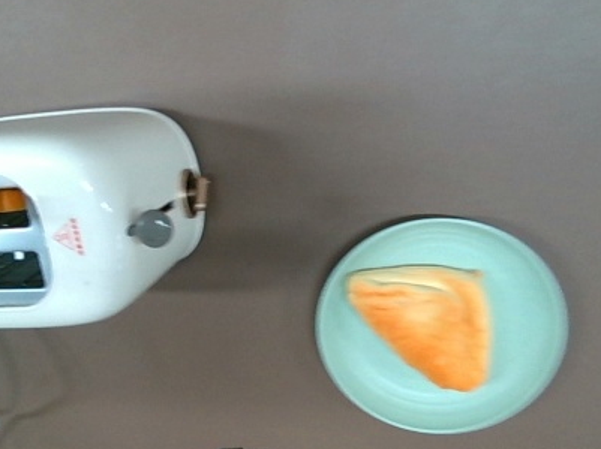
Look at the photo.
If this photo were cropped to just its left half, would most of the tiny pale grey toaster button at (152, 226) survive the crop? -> Yes.
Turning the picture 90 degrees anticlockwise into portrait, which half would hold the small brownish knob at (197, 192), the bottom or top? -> Bottom.
